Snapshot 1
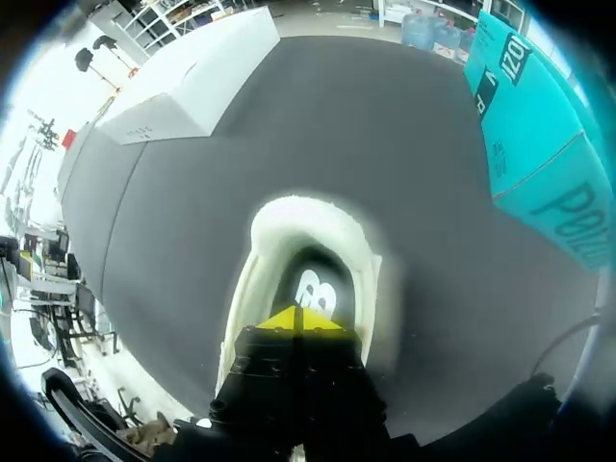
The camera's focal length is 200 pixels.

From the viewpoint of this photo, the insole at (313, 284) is 0.12 m away.
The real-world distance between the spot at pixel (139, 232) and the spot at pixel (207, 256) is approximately 0.16 m.
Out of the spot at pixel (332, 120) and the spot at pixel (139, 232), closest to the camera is the spot at pixel (332, 120).
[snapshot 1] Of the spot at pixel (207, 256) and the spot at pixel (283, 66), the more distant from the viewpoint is the spot at pixel (283, 66).
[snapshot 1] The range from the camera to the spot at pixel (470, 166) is 0.16 m.
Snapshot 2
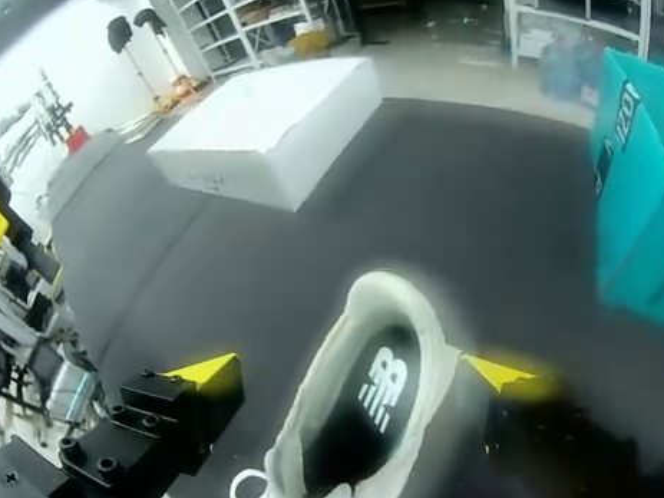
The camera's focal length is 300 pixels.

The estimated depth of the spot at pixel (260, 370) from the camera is 0.28 m.
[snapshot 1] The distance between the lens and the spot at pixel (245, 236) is 0.20 m.
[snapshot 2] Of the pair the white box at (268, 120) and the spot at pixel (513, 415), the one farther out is the white box at (268, 120).
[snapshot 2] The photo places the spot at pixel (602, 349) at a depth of 0.18 m.
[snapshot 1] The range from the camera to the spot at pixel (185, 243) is 0.22 m.
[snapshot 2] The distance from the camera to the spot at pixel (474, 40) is 2.41 m.
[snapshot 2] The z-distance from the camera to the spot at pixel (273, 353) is 0.29 m.
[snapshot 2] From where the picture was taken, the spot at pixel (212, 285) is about 0.37 m away.
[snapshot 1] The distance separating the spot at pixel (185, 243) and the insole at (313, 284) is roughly 0.18 m.
